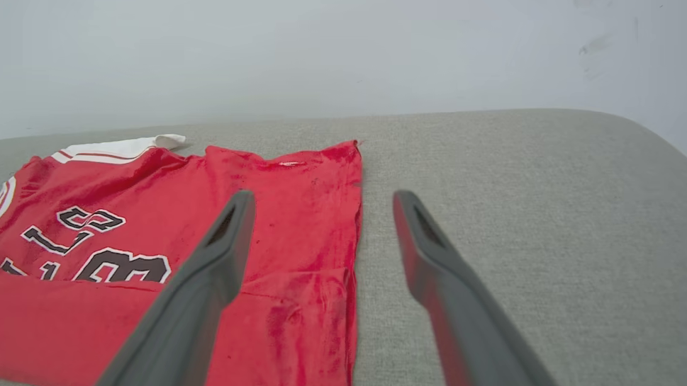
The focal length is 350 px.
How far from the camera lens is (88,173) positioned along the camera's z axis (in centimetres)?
35.6

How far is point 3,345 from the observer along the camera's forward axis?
21.5 centimetres

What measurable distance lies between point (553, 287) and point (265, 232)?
20.9 centimetres

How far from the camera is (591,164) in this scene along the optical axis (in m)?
0.34

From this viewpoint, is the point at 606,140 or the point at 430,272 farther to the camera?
the point at 606,140

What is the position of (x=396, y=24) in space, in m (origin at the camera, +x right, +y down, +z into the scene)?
(0.085, -0.271, 0.550)

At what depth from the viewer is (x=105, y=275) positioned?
0.26 meters

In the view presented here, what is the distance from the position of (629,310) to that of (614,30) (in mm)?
510

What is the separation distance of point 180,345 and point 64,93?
0.85 meters

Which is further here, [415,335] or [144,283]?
[144,283]

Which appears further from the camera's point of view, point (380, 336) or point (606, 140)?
point (606, 140)

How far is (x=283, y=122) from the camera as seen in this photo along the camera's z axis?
1.538 ft

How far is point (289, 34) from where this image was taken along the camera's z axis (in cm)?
56.7

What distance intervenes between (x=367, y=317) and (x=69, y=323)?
204 millimetres

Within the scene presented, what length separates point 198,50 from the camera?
1.937ft

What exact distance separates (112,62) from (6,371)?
1.946 feet

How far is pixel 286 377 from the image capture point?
0.20m

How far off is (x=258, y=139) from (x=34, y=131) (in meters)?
0.69

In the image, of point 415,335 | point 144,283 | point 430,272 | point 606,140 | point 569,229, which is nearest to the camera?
point 430,272

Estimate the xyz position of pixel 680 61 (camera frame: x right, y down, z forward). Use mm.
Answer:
(538, -210, 556)

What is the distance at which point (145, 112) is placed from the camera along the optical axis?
0.68 metres

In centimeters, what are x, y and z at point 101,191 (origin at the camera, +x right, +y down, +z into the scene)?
(-24.3, -0.1, 32.9)

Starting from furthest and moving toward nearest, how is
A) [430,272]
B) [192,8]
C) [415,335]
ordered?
[192,8], [415,335], [430,272]
